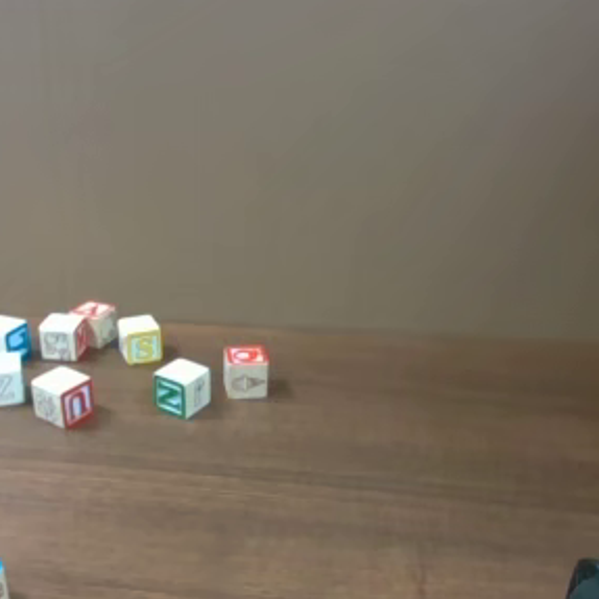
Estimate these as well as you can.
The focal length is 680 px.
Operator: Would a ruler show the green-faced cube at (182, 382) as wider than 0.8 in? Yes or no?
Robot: yes
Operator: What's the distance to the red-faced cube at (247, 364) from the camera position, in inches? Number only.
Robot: 19.9
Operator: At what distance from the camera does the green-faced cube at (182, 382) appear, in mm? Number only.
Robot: 479
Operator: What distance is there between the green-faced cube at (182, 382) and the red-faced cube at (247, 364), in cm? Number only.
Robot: 5.4
